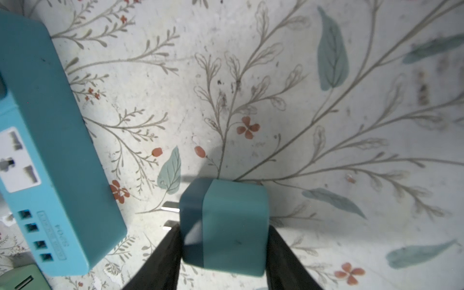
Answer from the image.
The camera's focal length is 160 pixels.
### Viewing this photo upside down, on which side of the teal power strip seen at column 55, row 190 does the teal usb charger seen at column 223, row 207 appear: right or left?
left

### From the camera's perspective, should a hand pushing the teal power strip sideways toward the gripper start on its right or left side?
left

